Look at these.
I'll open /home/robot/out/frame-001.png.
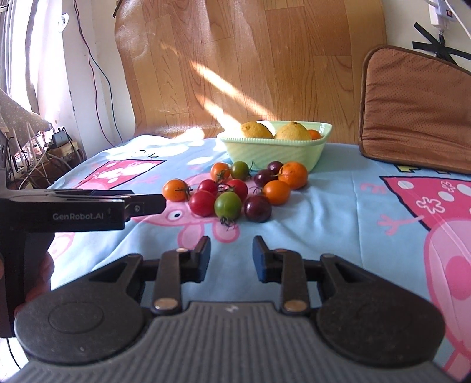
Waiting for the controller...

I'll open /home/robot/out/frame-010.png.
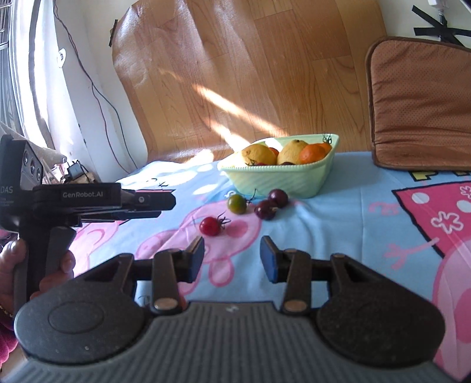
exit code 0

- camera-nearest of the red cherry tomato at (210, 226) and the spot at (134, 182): the red cherry tomato at (210, 226)
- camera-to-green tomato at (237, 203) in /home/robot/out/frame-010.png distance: 29.2 cm
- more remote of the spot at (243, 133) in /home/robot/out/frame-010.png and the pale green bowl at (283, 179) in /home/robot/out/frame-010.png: the spot at (243, 133) in /home/robot/out/frame-010.png
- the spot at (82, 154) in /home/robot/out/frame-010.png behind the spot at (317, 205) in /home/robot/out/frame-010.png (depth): 45.2 cm
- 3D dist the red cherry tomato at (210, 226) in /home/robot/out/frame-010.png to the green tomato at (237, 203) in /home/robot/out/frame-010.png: 5.1 cm
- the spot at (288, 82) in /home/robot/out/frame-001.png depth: 45.7 cm
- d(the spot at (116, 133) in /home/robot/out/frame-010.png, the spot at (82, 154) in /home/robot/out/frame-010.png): 16.5 cm
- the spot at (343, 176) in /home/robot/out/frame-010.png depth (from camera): 31.6 cm
